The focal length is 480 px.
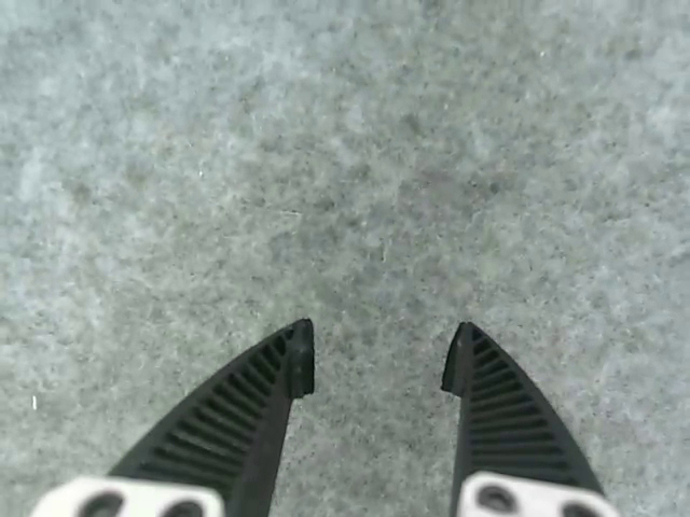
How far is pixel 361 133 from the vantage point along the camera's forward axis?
0.139 meters

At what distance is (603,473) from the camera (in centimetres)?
14.6

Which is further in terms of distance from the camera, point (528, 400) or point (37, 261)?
point (37, 261)

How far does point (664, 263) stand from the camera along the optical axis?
143 millimetres

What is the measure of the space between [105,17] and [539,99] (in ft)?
0.409

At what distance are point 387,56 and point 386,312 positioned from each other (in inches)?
2.89

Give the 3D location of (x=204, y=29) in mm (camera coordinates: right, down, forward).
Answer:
(-42, -64, 137)

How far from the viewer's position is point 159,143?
0.452ft

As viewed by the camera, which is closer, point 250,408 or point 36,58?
point 250,408

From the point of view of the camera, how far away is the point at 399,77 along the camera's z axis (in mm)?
139

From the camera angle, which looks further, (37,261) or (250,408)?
(37,261)

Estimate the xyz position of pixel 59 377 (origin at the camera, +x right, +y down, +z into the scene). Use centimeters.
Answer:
(-8.5, 3.4, 14.0)

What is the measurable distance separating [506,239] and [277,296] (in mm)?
69

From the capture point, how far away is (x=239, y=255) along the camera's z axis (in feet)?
0.459

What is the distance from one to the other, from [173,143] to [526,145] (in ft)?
0.331

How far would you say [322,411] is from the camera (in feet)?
0.468

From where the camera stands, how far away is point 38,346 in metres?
0.139

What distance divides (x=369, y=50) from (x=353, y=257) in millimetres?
59

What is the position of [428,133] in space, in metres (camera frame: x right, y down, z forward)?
(0.021, -0.036, 0.140)

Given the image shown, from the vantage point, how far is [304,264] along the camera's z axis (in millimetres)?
140
